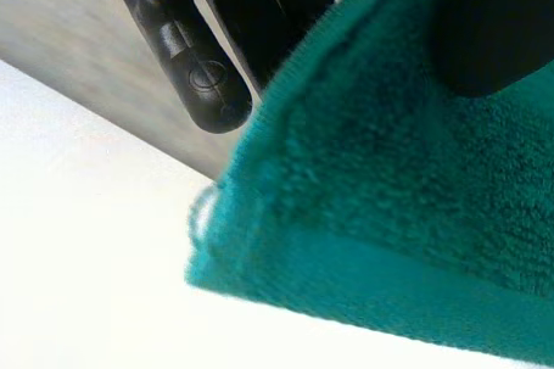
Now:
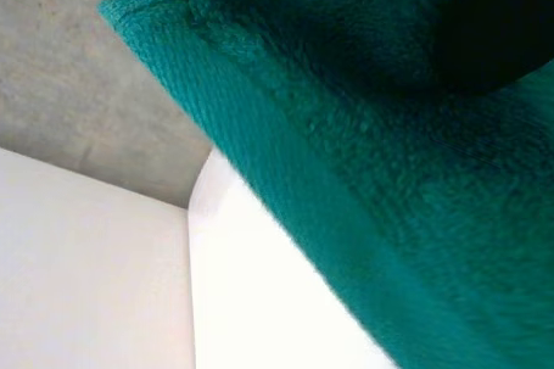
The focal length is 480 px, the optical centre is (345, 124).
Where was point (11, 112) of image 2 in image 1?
[210, 148]
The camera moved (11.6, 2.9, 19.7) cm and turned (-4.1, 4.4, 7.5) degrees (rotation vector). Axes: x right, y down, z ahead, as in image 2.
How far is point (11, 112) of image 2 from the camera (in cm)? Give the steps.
In image 1: (210, 148)
Lens distortion: small
With the camera's turn undone = (210, 148) rotated by (4.1, -4.4, -7.5) degrees = (172, 134)
Parallax in x = 172 - 11 = 161 px
Pixels from centre = 172 - 345 = -173 px
Depth = (focal length * move right - pixels from centre * move ahead) / parallax = (480 * 11.6 - (-173) * 19.7) / 161 = (5568 - (-3408.1)) / 161 = 8976.1 / 161 = 55.8 cm
